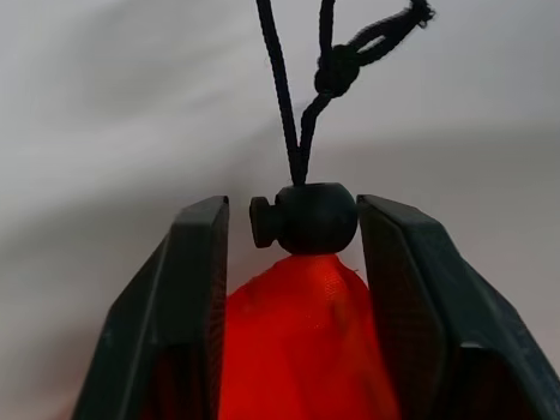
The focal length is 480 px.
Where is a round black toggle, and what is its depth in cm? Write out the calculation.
Position in the image: (311, 219)
Edges: (251, 218), (356, 218)
Size in pixels = 356 - 251 = 105 px
True size ~ 2.3 cm
Distance = focal length * true size / size in pixels = 480 * 2.3 / 105 = 10.5 cm
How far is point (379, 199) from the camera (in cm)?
10.5
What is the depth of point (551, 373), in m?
0.06
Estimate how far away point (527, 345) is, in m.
0.06
